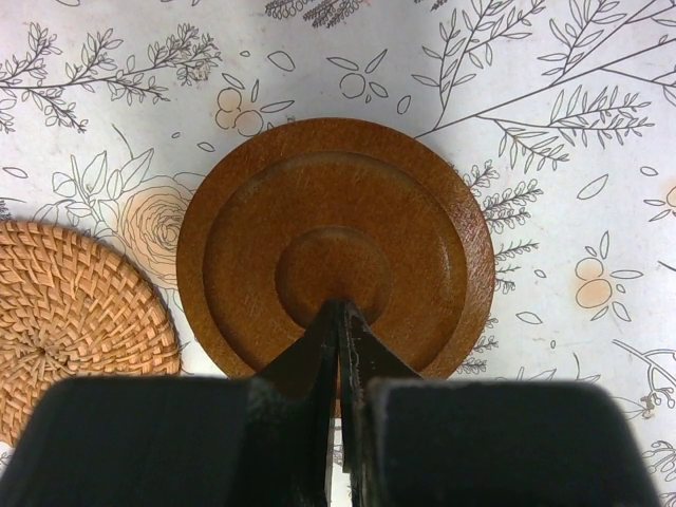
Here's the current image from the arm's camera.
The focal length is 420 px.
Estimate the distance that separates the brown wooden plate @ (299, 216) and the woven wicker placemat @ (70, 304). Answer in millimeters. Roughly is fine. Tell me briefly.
About 95 mm, straight-line.
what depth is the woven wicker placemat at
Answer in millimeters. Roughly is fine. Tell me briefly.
I'd say 155 mm.
